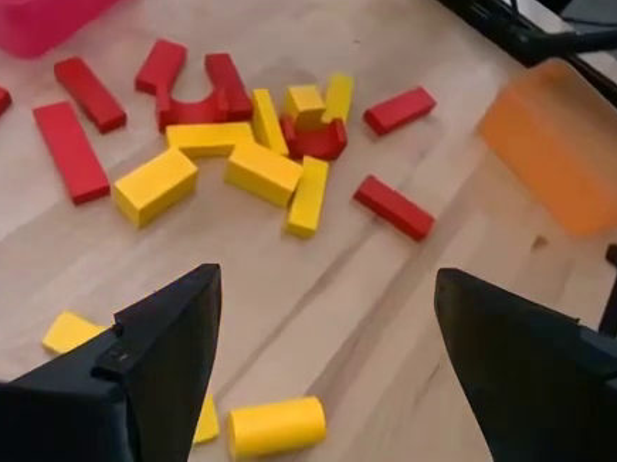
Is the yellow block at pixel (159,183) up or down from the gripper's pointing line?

In the gripper's own frame, pointing straight at the yellow block at pixel (159,183) requires the gripper to move down.

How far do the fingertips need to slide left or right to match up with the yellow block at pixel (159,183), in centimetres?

About 10.7 centimetres to the left, I think.

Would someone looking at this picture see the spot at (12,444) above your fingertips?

No.

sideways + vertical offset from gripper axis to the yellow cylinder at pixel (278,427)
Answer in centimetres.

Move the gripper 1.5 centimetres to the left and 17.6 centimetres down.

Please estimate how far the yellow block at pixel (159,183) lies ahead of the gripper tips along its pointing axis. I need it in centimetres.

Still 24.1 centimetres.

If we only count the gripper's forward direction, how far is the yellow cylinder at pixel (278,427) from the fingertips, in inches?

Around 5.2 inches forward.

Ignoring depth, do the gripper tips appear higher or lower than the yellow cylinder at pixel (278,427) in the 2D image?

The gripper tips are higher in the 2D image.

